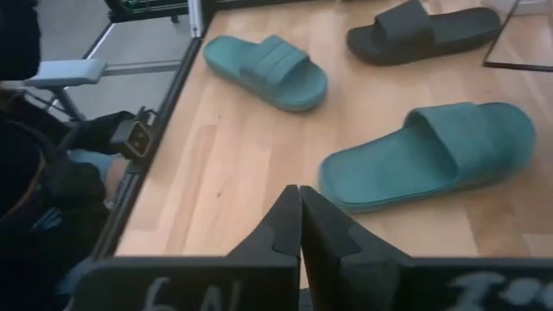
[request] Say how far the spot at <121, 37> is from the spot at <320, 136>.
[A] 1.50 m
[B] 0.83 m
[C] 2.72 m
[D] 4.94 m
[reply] C
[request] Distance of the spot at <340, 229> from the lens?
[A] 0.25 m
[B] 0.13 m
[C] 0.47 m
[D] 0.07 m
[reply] D
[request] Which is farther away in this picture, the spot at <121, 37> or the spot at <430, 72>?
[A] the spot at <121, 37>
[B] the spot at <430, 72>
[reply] A
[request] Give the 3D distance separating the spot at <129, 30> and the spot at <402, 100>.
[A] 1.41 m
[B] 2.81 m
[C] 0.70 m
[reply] B
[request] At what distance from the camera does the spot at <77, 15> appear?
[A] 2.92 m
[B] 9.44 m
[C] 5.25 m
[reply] A
